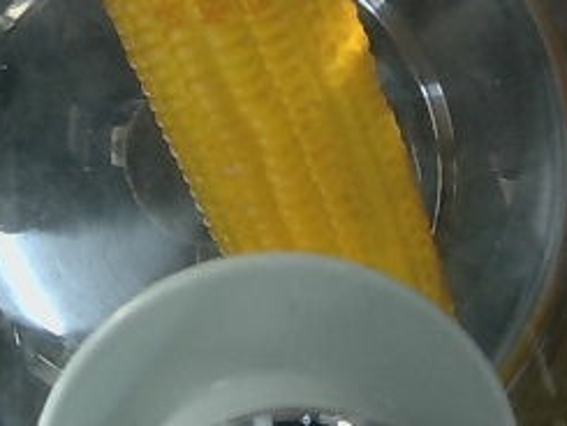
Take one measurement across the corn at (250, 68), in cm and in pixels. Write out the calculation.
Real size ≈ 4.9 cm
Edges: (154, 111), (359, 21)
Size in the image = √((359 − 154)² + (111 − 21)²) = 224 px
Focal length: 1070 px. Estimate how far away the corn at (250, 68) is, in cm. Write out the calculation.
Distance from the camera = focal length × real size / size in the image = 1070 × 4.9 / 224 = 23.4 cm
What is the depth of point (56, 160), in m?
0.282
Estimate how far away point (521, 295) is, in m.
0.273
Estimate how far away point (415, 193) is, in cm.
24.1
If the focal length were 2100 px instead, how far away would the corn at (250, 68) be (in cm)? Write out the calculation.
Distance from the camera = focal length × real size / size in the image = 2100 × 4.9 / 224 = 45.9 cm
